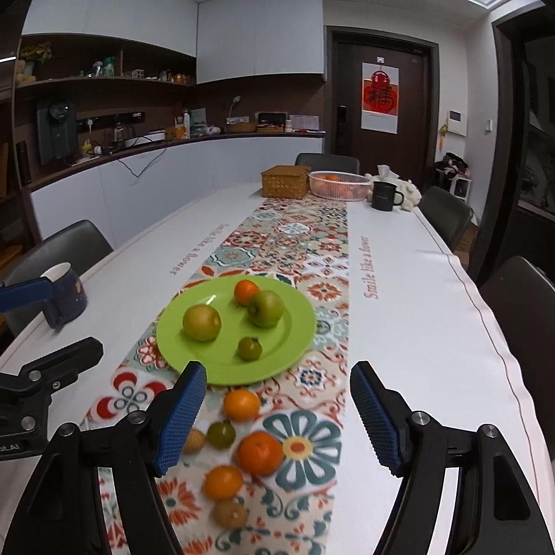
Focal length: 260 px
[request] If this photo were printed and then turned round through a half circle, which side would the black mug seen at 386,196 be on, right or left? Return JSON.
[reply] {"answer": "left"}
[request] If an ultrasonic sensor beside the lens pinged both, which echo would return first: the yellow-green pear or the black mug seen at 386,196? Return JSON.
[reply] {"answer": "the yellow-green pear"}
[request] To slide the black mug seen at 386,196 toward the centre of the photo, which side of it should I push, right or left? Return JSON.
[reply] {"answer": "right"}
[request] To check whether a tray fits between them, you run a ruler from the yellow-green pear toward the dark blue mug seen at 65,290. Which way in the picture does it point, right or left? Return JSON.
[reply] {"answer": "left"}
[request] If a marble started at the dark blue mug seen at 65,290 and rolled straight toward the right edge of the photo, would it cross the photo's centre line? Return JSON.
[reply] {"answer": "yes"}
